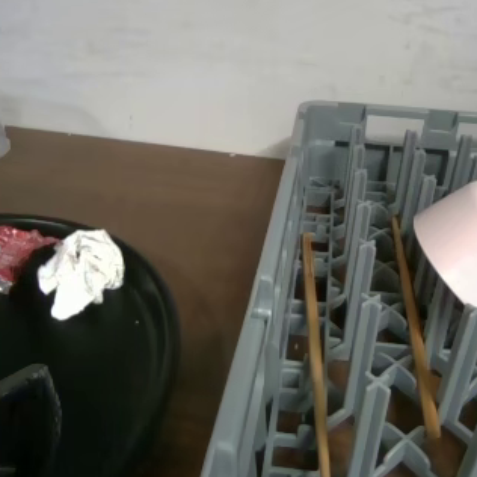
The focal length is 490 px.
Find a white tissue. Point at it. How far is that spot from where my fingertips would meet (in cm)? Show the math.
Where the fingertips would meet: at (286, 392), depth ~ 9.5 cm
White tissue: at (82, 272), depth ~ 37.4 cm
Ahead = object depth - fingertip depth = 37.4 - 9.5 = 27.9 cm
Right of the fingertips ~ -15.6 cm
Down from the fingertips ~ 1.1 cm
Straight-line distance = sqrt(ahead**2 + right**2 + down**2) = sqrt(27.9**2 + (-15.6)**2 + 1.1**2) = 32.0 cm
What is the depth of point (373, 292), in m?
0.386
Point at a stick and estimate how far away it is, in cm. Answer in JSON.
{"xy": [310, 305], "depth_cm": 36.0}
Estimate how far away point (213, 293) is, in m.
0.404
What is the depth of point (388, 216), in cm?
48.5
